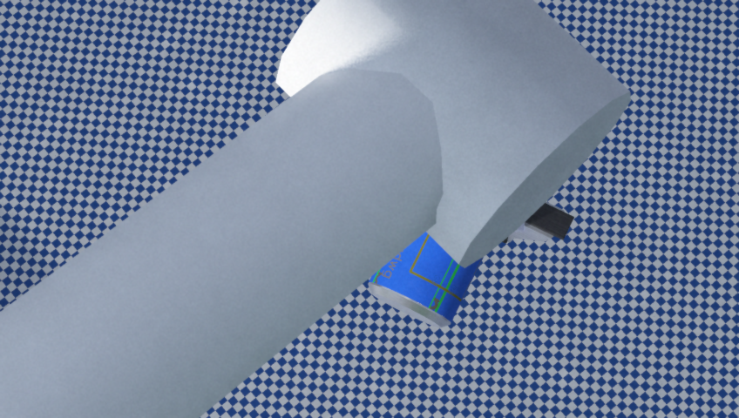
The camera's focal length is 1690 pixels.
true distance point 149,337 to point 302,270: 6.4 cm
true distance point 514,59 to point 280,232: 11.5 cm
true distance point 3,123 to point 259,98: 32.2 cm
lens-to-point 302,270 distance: 62.2 cm
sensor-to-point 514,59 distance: 65.1 cm
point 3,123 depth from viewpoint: 212.6 cm
